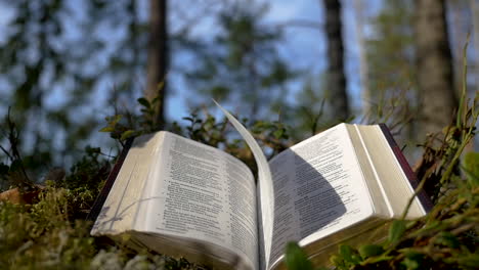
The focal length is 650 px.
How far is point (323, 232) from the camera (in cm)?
90.8
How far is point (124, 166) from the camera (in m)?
1.022
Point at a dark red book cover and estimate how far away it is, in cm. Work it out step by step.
Location: (406, 168)
Endpoints: (381, 124), (430, 210)
Span in the image = √((430 - 381)² + (210 - 124)²) = 99 px
Physical span ≈ 14.0 cm
Depth = focal length × physical span / span in the image = 650 × 14.0 / 99 = 91.9 cm
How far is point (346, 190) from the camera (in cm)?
95.8
